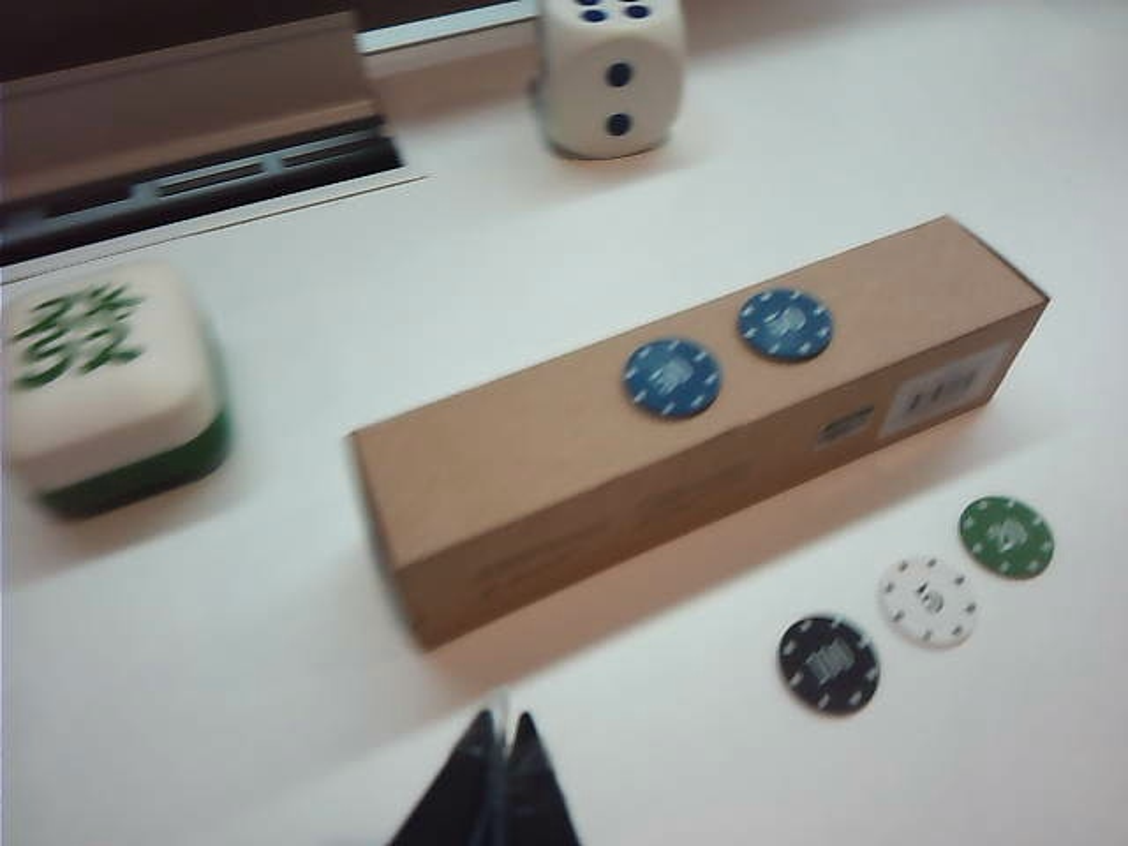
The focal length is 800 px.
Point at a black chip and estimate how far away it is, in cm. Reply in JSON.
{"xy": [829, 663], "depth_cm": 31.8}
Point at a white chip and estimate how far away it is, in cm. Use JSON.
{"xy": [929, 601], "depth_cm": 33.2}
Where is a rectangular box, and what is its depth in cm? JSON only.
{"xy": [705, 432], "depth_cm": 30.4}
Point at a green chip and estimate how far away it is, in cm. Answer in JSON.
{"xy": [1005, 538], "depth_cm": 34.9}
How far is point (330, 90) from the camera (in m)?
0.547
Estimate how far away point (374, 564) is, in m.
0.347
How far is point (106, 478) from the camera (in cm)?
34.5
